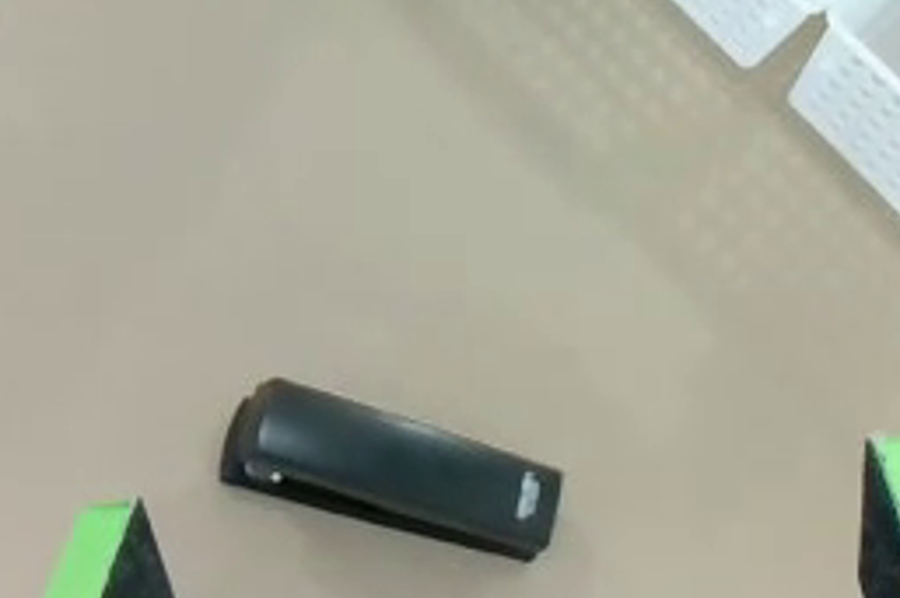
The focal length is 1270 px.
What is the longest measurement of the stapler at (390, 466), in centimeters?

11.6 centimetres, roughly.

